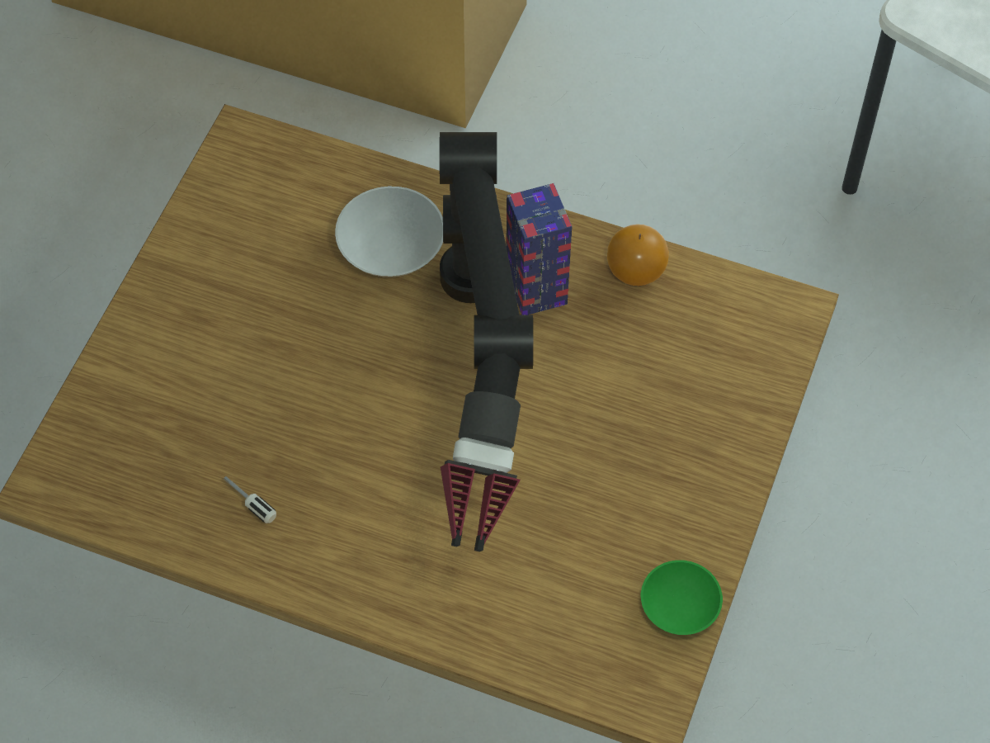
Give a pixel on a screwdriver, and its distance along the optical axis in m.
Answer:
[256, 504], 2.525 m

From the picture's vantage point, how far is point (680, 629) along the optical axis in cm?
244.9

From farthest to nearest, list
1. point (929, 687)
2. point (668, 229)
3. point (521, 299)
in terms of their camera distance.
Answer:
point (668, 229), point (929, 687), point (521, 299)

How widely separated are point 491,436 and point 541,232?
35.9 centimetres

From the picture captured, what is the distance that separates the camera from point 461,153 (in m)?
2.40

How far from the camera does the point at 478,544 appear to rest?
2300 mm

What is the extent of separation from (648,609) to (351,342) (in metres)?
0.55

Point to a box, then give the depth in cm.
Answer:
[539,248], 257.1 cm

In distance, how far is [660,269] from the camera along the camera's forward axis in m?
2.68

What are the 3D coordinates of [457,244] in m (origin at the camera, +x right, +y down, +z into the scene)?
(-0.050, -0.168, 2.629)

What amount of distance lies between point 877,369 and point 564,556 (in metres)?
1.06

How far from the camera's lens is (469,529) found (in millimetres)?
2530

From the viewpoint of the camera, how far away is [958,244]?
3516 mm

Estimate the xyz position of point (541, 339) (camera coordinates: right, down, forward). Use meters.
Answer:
(0.063, -0.043, 2.679)

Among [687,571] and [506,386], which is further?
[687,571]

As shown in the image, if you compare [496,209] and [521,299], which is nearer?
[496,209]

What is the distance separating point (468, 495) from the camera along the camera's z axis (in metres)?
2.30

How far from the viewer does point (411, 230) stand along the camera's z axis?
2766mm

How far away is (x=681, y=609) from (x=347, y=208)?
732 millimetres
